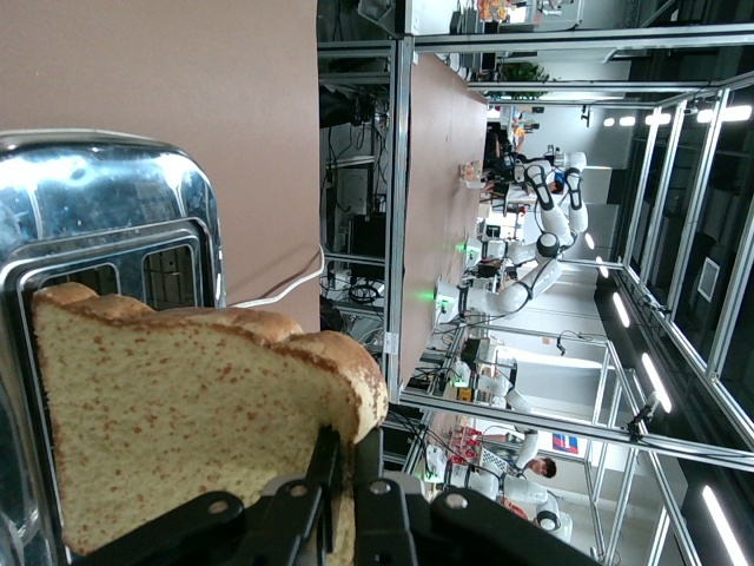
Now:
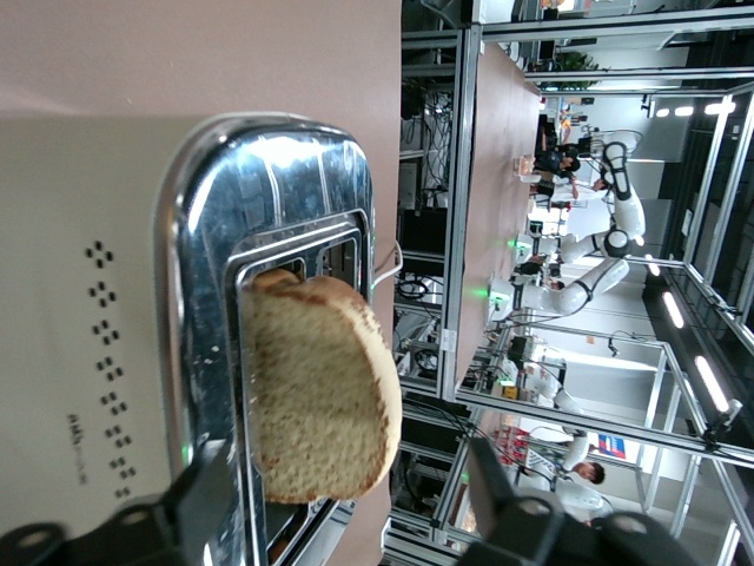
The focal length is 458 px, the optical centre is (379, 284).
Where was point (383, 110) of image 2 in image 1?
[298, 118]
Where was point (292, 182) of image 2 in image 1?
[90, 193]
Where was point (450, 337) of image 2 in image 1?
[392, 340]
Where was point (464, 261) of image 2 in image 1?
[404, 265]
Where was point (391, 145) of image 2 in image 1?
[310, 153]
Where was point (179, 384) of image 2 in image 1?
out of view
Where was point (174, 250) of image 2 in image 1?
out of view
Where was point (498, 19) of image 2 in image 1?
[435, 31]
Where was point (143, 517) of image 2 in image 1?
on the gripper
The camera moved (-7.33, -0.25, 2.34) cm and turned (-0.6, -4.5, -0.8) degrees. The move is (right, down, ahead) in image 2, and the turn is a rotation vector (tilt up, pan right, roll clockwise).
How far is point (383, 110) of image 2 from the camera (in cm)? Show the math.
In image 1: (298, 118)
Lens distortion: small
With the camera's turn undone = (298, 118) rotated by (0.6, 4.5, 0.8) degrees = (337, 113)
Disparity in x = 337 - 383 = -46 px
Pixels from centre = 337 - 379 = -42 px
Depth = (focal length * move right - pixels from centre * move ahead) / disparity = (458 * (-7.33) - (-42) * 2.34) / (-46) = (-3357.14 - (-98.28)) / (-46) = -3258.86 / (-46) = 70.8 cm
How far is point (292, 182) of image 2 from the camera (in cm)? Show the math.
In image 1: (90, 193)
Lens distortion: small
With the camera's turn undone = (90, 193) rotated by (0.6, 4.5, 0.8) degrees = (139, 189)
Disparity in x = 139 - 292 = -153 px
Pixels from centre = 139 - 379 = -240 px
Depth = (focal length * move right - pixels from centre * move ahead) / disparity = (458 * (-7.33) - (-240) * 2.34) / (-153) = (-3357.14 - (-561.6)) / (-153) = -2795.54 / (-153) = 18.3 cm
